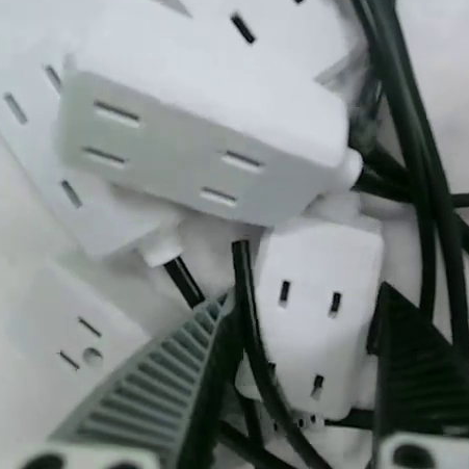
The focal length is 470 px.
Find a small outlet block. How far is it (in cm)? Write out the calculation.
Position in the image: (313, 334)
Edge pixels: (258, 318), (371, 318)
Size in the image = 371 - 258 = 113 px
Physical size ~ 2.6 cm
Depth = focal length * physical size / size in the image = 470 * 2.6 / 113 = 10.8 cm
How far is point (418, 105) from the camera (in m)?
0.089
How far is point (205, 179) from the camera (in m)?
0.091
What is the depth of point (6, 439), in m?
0.143
